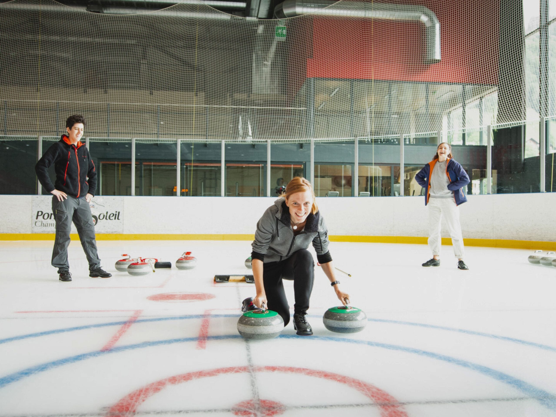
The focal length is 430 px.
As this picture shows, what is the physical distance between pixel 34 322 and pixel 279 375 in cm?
137

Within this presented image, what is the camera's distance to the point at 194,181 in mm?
9062

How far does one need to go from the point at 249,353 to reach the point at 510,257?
480 cm

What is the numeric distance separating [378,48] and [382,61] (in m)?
0.31

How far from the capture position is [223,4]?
11.1m

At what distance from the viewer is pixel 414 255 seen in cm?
571

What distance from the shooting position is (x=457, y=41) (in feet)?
25.0

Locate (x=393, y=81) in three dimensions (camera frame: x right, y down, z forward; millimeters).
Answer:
(2161, -2382, 8164)

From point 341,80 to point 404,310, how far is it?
701 centimetres

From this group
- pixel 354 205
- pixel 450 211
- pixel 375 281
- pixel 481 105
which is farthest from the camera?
pixel 354 205

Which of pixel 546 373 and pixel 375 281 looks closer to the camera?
pixel 546 373

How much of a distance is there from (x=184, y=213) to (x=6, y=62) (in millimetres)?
4753

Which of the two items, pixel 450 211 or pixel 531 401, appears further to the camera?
pixel 450 211

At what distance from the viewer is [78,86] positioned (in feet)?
30.4

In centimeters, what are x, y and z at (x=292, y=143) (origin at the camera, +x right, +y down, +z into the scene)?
(30, -140, 927)

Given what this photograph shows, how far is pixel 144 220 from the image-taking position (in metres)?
8.80

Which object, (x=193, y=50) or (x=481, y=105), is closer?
(x=481, y=105)

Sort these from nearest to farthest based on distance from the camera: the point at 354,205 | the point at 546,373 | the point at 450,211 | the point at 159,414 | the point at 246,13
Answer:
the point at 159,414, the point at 546,373, the point at 450,211, the point at 354,205, the point at 246,13

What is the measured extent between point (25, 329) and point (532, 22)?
766cm

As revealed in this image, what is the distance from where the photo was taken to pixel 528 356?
162 cm

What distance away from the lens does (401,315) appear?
7.55 ft

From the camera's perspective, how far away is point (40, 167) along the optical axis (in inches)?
136

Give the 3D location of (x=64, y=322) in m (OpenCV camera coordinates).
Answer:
(-1.03, 0.55, 2.10)
